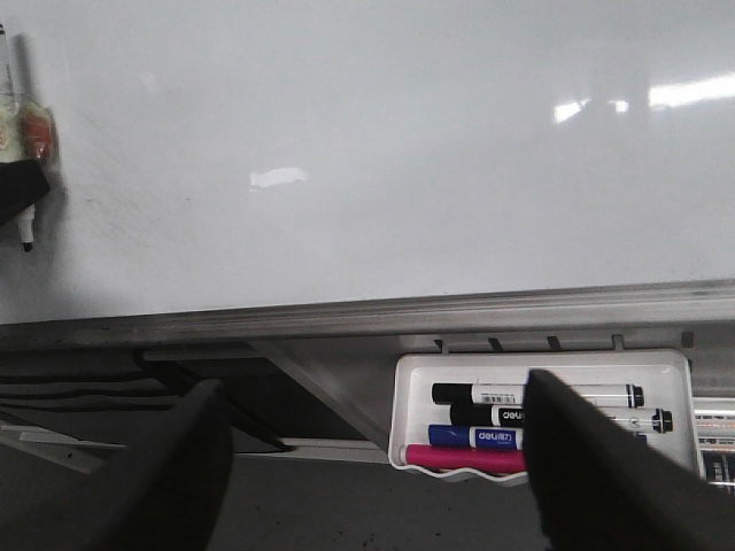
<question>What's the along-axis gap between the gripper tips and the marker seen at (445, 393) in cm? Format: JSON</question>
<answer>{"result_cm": 26.4}</answer>
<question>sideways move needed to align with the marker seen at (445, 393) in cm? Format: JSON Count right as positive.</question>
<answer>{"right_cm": 5.8}</answer>
